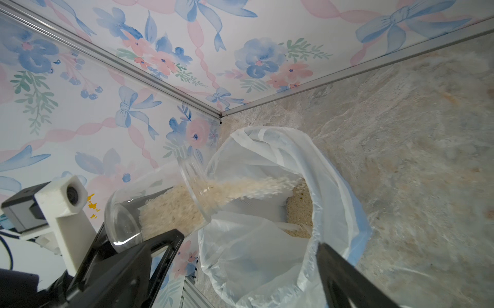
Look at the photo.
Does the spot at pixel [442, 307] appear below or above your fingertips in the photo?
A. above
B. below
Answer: B
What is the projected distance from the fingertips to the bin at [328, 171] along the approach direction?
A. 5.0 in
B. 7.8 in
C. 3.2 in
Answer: A
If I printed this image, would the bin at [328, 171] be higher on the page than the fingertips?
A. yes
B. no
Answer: A
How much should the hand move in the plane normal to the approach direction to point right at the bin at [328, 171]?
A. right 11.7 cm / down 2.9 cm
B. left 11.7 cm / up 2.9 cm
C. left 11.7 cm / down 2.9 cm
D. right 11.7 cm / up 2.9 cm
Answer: A
